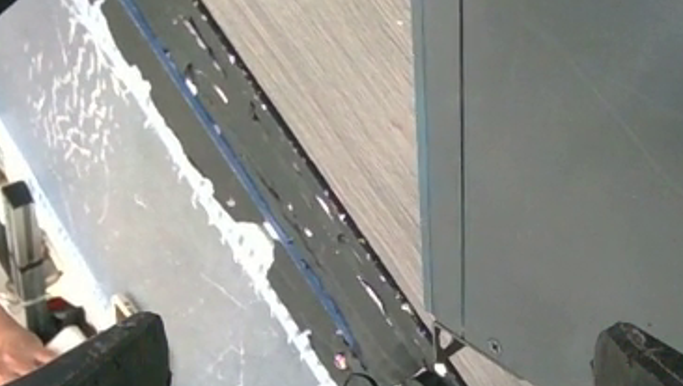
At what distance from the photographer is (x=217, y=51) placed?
42.4cm

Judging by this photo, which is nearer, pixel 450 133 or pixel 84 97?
pixel 450 133

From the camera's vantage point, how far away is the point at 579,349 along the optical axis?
0.219 meters

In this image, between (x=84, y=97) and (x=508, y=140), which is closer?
(x=508, y=140)

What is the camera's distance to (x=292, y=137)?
398 mm

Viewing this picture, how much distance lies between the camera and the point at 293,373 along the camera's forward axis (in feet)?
1.632

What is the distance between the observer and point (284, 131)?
40.0 centimetres

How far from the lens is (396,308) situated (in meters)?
0.377

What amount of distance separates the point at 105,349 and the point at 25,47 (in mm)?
620

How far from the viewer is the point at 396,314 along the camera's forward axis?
379 mm

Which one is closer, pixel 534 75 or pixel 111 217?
pixel 534 75

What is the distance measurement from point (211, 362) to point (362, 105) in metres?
0.345

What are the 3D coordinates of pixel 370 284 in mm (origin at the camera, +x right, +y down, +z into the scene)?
(15, 44, 387)

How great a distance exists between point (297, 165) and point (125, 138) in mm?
220

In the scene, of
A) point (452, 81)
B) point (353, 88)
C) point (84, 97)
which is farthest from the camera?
point (84, 97)

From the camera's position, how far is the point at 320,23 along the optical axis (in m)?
0.340

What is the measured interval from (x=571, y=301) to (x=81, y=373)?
0.141 metres

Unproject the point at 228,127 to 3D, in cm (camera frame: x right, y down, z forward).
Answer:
(-6.0, -3.5, 44.8)

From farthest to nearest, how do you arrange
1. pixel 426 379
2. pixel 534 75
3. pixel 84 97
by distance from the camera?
pixel 84 97, pixel 426 379, pixel 534 75

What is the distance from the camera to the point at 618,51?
174mm

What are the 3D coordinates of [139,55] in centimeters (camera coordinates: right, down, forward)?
(-12.0, -8.2, 49.8)

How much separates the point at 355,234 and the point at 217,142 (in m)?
0.117

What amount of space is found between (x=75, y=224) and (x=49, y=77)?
0.552ft
